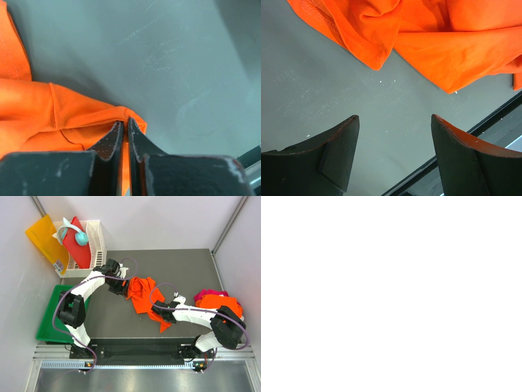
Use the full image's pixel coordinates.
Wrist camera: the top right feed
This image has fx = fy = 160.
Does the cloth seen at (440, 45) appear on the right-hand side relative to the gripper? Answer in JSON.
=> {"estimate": true}
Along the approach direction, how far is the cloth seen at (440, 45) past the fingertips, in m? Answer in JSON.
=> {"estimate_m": 0.088}
